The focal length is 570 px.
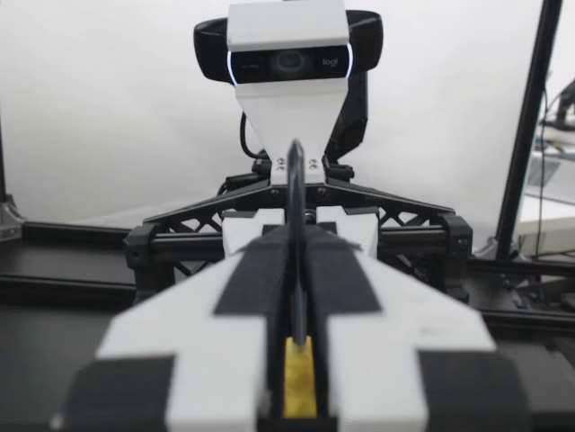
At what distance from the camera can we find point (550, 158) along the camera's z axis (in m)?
1.416

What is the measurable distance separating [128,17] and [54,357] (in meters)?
0.457

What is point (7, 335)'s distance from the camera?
1.912ft

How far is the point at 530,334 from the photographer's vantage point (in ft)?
2.184

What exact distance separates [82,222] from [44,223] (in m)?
0.054

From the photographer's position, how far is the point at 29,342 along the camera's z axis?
0.575 m

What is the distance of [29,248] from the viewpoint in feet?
2.565

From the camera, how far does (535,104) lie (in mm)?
763

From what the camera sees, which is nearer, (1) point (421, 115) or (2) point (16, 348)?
(2) point (16, 348)

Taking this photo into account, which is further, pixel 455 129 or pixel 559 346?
pixel 455 129

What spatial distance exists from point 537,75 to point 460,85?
101mm

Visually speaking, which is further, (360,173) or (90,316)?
(360,173)

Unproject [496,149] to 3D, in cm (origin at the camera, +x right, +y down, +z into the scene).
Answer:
(27.3, -9.1, 81.9)

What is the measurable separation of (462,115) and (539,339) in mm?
330

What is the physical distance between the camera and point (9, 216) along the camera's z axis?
80.9cm

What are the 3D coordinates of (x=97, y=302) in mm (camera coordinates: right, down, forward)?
(-238, 103, 656)

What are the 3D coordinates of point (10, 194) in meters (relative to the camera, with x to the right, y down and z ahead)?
(-0.424, -0.026, 0.823)

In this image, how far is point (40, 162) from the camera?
32.31 inches

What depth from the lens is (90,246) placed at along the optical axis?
802mm

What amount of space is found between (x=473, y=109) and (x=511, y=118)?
53 mm

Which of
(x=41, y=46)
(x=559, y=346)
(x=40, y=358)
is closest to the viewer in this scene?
(x=40, y=358)

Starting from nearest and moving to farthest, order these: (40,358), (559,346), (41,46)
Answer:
1. (40,358)
2. (559,346)
3. (41,46)

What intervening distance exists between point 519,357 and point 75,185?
64.3cm
